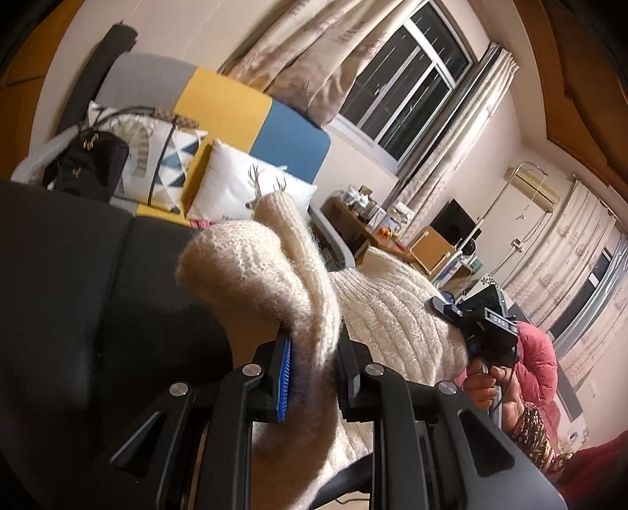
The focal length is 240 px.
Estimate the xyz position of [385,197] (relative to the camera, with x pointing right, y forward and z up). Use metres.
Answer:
(0.607, 1.814, 0.518)

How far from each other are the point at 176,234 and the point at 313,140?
0.880 m

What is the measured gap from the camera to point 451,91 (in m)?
1.382

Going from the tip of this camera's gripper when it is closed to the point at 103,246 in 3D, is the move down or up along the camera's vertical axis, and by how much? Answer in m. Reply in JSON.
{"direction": "up", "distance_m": 0.062}

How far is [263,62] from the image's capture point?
82.1 cm

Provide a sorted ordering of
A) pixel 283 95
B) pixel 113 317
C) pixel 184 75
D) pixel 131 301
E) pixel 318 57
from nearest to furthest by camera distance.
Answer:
pixel 113 317 < pixel 131 301 < pixel 184 75 < pixel 318 57 < pixel 283 95

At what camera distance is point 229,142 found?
33.88 inches

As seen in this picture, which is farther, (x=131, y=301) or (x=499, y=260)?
(x=499, y=260)

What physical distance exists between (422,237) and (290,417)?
2.543 metres

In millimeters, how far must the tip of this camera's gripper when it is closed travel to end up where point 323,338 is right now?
33

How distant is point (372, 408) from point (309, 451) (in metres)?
0.049

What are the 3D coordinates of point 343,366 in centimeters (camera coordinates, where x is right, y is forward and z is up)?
(1.3, 8.4, -3.9)

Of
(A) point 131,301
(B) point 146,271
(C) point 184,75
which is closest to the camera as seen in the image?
(A) point 131,301

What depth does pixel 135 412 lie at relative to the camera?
0.574ft

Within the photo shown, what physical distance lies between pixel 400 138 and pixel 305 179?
107.1cm

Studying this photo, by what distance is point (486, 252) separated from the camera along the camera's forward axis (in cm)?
246.4

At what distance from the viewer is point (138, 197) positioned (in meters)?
0.688

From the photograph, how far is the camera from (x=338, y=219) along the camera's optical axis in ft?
5.425

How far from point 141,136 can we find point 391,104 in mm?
1574

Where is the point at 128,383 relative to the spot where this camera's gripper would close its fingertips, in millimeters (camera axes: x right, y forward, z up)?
(-213, 66, -108)

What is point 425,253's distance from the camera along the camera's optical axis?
2.238m

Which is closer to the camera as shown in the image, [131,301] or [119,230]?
[131,301]

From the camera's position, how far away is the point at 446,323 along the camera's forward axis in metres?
0.232

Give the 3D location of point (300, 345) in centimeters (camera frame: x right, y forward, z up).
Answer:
(-0.4, 9.9, -3.6)

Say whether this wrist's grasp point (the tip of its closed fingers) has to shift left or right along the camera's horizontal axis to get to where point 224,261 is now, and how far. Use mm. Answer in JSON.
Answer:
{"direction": "left", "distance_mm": 42}

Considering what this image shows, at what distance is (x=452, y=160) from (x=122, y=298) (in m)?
1.998
